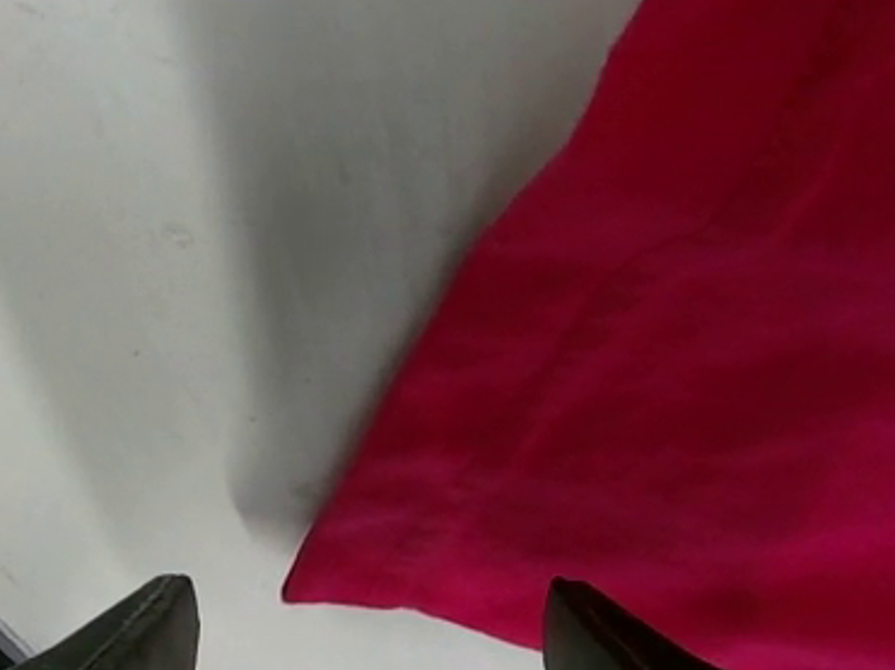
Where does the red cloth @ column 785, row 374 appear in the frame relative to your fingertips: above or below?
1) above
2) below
1
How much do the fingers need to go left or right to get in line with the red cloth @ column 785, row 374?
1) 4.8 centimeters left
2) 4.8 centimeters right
2
